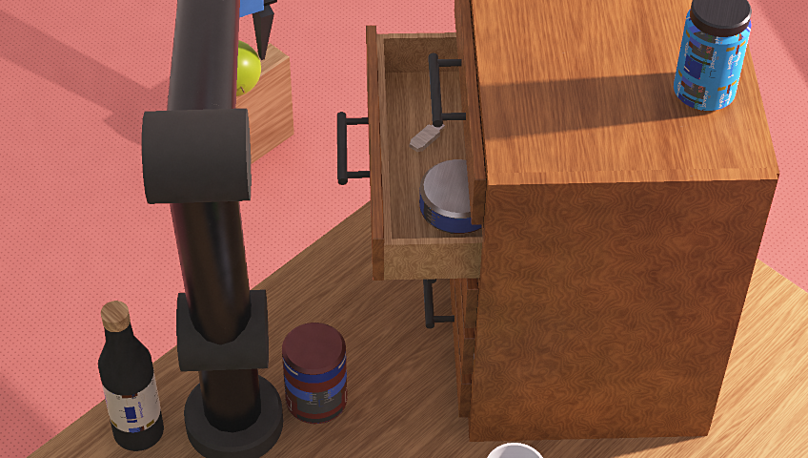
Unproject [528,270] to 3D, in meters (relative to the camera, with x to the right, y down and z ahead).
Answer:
(0.129, 0.043, 1.720)

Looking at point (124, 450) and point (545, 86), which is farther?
point (124, 450)

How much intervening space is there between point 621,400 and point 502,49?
0.446 meters

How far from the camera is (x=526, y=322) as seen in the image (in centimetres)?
178.8

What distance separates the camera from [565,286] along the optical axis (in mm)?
1743

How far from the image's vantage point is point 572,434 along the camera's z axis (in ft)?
6.436

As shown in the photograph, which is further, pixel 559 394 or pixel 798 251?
pixel 798 251

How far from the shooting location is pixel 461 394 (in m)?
1.931

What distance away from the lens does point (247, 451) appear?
1923 mm

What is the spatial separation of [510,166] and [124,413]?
0.566m

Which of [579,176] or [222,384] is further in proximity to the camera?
[222,384]

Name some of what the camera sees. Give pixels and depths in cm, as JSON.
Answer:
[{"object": "bottle", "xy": [129, 383], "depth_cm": 184.8}]

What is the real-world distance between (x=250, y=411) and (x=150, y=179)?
47.0 centimetres

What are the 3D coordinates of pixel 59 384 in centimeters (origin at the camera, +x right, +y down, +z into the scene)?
(-65.5, 29.4, 316.0)

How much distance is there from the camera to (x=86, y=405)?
3128 millimetres

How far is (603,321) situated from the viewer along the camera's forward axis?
1.792 m

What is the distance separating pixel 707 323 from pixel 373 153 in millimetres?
407

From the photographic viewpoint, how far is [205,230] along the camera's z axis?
1.607 meters
